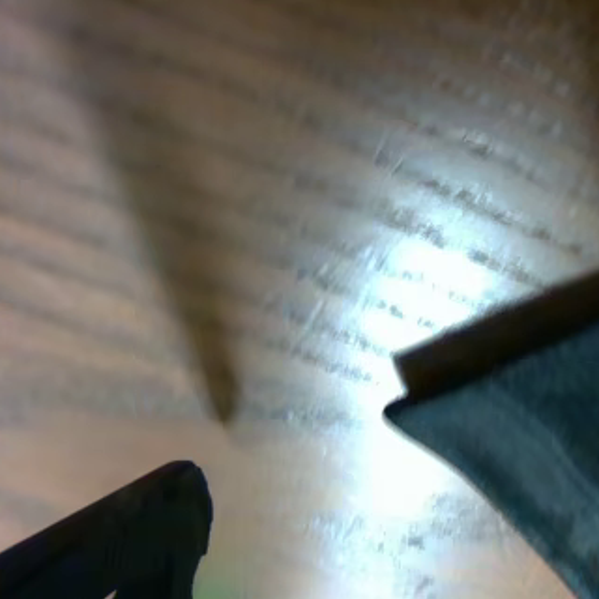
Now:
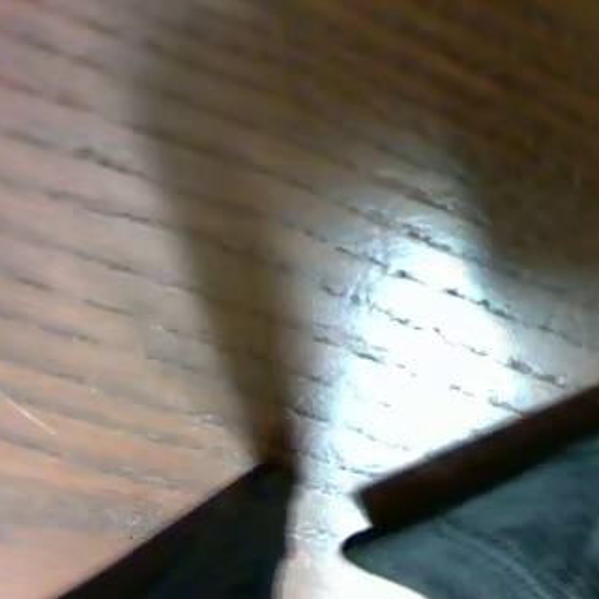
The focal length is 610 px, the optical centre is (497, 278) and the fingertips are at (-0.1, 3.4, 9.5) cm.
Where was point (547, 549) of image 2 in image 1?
[586, 425]
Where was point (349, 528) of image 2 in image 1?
[384, 398]
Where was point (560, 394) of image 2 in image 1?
[586, 266]
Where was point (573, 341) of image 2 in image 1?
out of view
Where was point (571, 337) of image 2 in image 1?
out of view
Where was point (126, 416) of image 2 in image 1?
[146, 287]
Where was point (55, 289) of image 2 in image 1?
[74, 145]
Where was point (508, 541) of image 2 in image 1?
[545, 414]
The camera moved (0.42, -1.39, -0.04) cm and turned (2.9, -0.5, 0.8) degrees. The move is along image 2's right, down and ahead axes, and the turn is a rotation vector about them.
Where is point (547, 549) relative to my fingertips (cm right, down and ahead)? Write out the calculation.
Same point in image 1: (586, 425)
Lens distortion: small
Corrected for the turn = (586, 425) rotated by (-2.9, 0.5, -0.8) degrees = (595, 457)
Parallax in y = 457 - 549 = -92 px
Pixels from centre = 457 - 278 = 179 px
Depth = (focal length × move down - pixels from centre × move ahead) / parallax = (610 × (-1.39) - 179 × (-0.04)) / (-92) = (-847.9 - (-7.16)) / (-92) = -840.74 / (-92) = 9.1 cm
Right of the camera = (x - centre x) × depth / focal length = (547 - 497) × 9.1 / 610 = 0.7 cm
Down from the camera = (y - centre y) × depth / focal length = (549 - 278) × 9.1 / 610 = 4.0 cm
From the fingertips = (right, down, depth) - fingertips = (0.7, 4.0, 9.1) - (-0.1, 3.4, 9.5) = (0.8, 0.6, -0.4) cm
Between the fingers? yes
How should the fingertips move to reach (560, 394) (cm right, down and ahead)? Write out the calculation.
Same point in image 1: (586, 266)
Lens distortion: small
Corrected for the turn = (586, 266) rotated by (-2.9, 0.5, -0.8) degrees = (592, 296)
Parallax in y = 296 - 394 = -98 px
Pixels from centre = 296 - 278 = 18 px
Depth = (focal length × move down - pixels from centre × move ahead) / parallax = (610 × (-1.39) - 18 × (-0.04)) / (-98) = (-847.9 - (-0.72)) / (-98) = -847.18 / (-98) = 8.6 cm
Right of the camera = (x - centre x) × depth / focal length = (560 - 497) × 8.6 / 610 = 0.9 cm
Down from the camera = (y - centre y) × depth / focal length = (394 - 278) × 8.6 / 610 = 1.6 cm
From the fingertips = (right, down, depth) - fingertips = (0.9, 1.6, 8.6) - (-0.1, 3.4, 9.5) = (1.0, -1.8, -0.9) cm
Between the fingers? no
